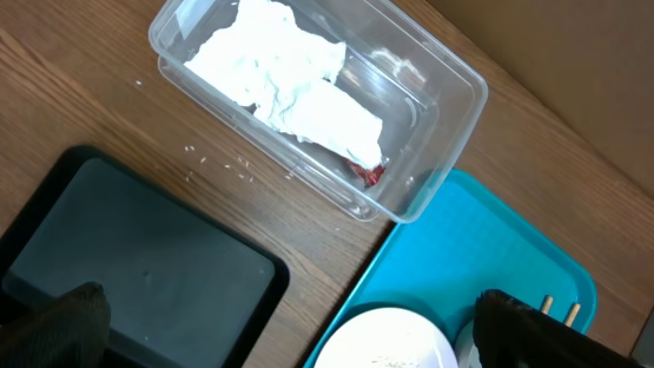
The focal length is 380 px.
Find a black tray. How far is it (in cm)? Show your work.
Position in the image: (101, 230)
Opposite edges: (16, 218), (246, 356)
Size in the image = sqrt((246 - 16)**2 + (356 - 218)**2) = 268 px
Physical size ~ 28.8 cm
Depth = focal length * physical size / size in the image = 380 * 28.8 / 268 = 40.8 cm
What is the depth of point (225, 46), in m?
0.448
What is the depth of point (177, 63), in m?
0.368
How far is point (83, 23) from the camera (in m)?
0.432
